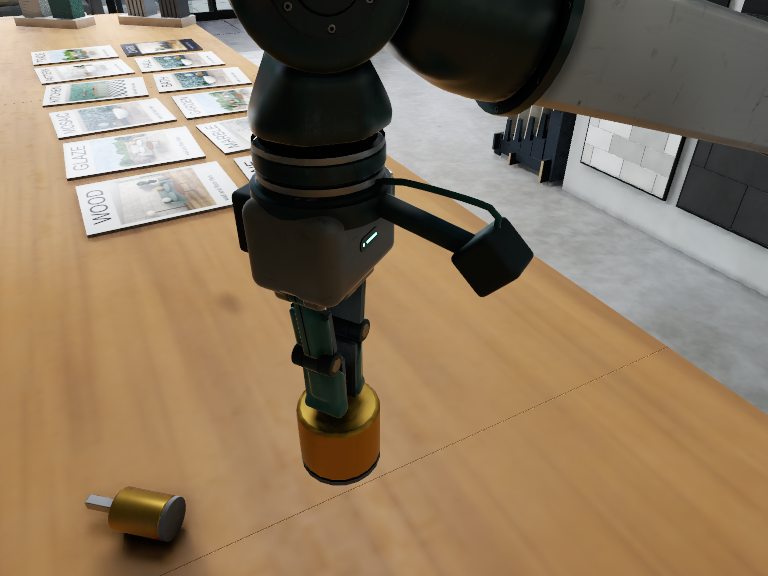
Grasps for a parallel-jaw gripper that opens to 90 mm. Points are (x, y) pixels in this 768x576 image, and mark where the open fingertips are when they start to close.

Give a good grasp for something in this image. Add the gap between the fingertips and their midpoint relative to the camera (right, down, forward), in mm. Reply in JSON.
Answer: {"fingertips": [[135, 574], [164, 480]], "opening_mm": 85, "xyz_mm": [-193, 195, 457]}

